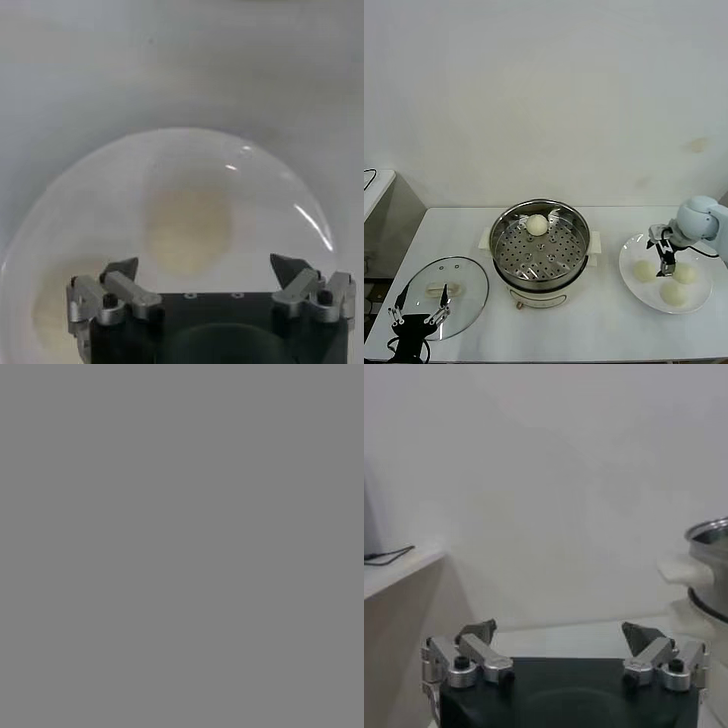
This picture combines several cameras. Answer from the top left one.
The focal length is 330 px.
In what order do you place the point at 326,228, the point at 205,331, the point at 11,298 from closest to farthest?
1. the point at 205,331
2. the point at 11,298
3. the point at 326,228

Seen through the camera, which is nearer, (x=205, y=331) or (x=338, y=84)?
(x=205, y=331)

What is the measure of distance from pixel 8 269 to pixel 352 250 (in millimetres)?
333

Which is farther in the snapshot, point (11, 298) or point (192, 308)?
point (11, 298)

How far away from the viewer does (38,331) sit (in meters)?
0.280

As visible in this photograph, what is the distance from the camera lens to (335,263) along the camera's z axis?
31.1 cm

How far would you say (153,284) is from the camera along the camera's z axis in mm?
300

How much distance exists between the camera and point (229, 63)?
1.023 ft

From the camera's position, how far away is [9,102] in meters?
0.280

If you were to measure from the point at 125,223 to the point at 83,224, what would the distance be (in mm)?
35

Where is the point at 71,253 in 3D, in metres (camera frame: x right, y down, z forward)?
(-0.095, 0.062, 0.283)

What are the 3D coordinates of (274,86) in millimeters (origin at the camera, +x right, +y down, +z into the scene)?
(91, -94, 320)

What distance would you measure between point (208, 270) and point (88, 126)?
0.173 metres

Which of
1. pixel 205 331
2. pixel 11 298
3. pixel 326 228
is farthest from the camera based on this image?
pixel 326 228

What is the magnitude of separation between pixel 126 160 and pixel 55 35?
12.5 cm

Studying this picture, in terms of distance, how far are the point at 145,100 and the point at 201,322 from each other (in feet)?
0.695

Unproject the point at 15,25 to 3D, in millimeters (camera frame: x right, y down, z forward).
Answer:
(-140, -132, 279)

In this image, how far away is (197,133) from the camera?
11.15 inches

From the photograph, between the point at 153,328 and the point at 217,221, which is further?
the point at 217,221

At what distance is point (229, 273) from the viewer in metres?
0.313

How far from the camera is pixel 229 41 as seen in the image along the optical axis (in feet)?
1.020

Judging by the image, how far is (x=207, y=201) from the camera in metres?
0.302

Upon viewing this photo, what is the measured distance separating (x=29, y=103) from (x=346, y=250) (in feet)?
1.119
